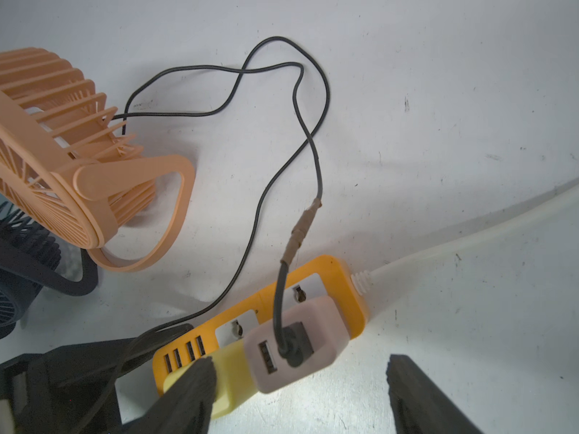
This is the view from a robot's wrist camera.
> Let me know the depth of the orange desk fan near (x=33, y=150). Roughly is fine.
approximately 13 cm
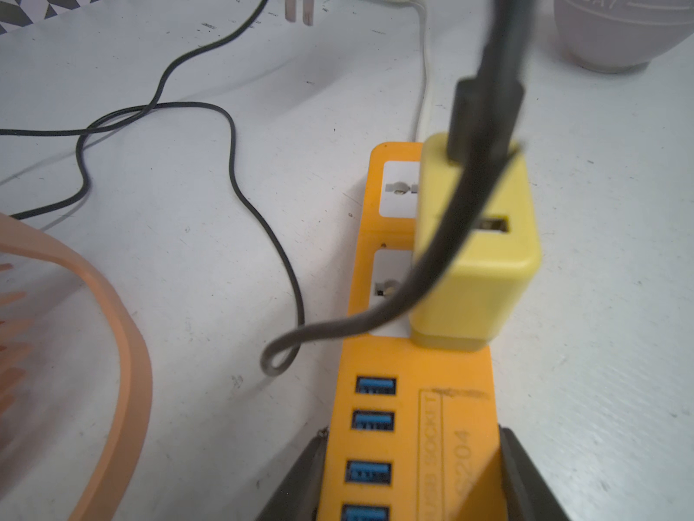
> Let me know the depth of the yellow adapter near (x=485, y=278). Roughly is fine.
approximately 6 cm
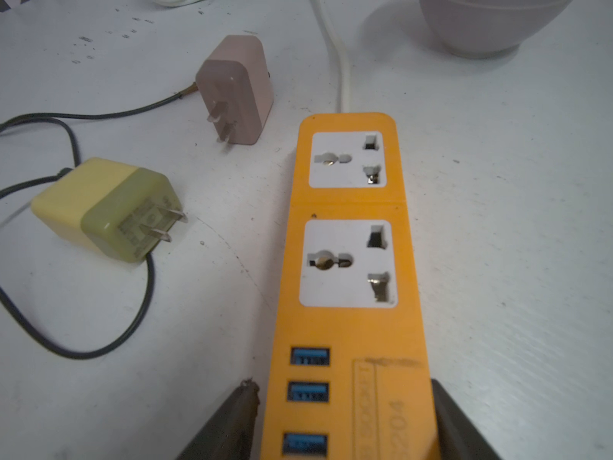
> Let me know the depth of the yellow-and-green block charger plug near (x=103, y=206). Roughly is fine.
approximately 11 cm
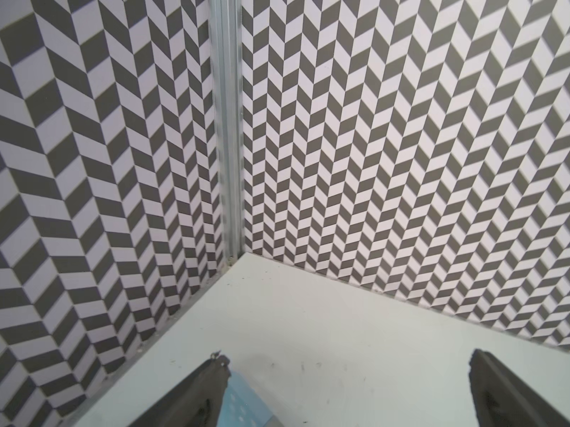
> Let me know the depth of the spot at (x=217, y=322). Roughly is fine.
approximately 38 cm
